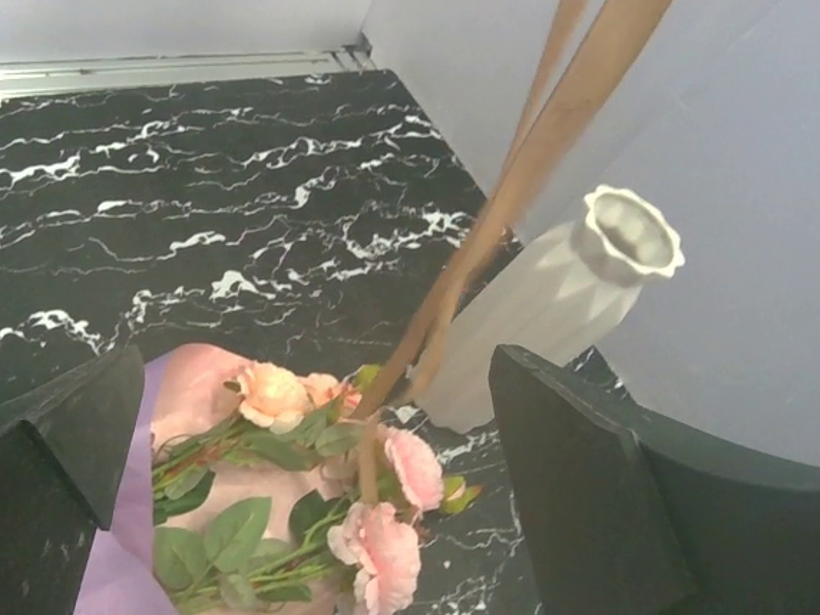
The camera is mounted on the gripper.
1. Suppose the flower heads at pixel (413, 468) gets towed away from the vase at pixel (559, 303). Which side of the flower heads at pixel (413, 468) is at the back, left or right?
right
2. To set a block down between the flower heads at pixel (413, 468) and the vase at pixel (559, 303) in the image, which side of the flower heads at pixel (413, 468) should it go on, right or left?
right
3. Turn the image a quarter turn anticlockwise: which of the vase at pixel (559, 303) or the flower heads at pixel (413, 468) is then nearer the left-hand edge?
the vase
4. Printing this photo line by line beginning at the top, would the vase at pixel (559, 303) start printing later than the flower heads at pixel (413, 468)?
no
